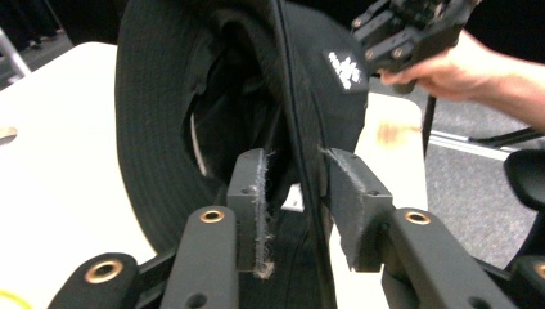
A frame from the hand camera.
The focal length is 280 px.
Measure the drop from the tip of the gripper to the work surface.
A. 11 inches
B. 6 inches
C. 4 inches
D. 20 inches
B.
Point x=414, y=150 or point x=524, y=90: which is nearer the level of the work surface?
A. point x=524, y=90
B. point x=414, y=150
B.
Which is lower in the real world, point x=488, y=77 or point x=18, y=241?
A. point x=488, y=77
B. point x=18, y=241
B.
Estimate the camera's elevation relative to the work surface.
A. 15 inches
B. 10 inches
B.
